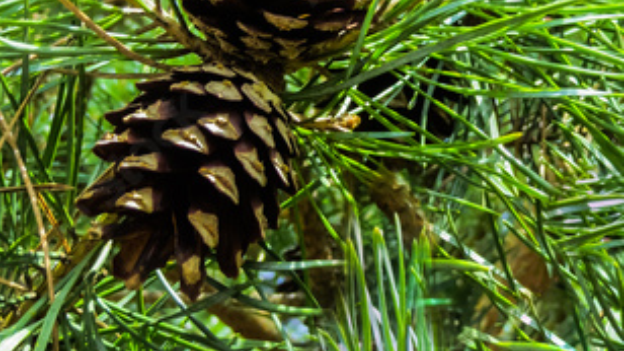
Please determine how far apart the pine cone seen at (x=191, y=173) and the spot at pixel (x=236, y=173) are. I need it in mm. Leave out the unit. Answer: 9
Does the spot at pixel (x=572, y=319) or the pine cone seen at (x=191, y=173) sit farther from the camera? Answer: spot at pixel (x=572, y=319)
What is the depth value of the spot at pixel (x=335, y=1) (mm)? Leave out the unit. Answer: 296
From where this photo was taken, how far away is the spot at pixel (x=223, y=149) (mm)? Leave out the unit. Answer: 283
Tell me how far into the scene the spot at pixel (x=236, y=173) sits, measured from the camera. I need it in mm. Leave out the unit. Answer: 282
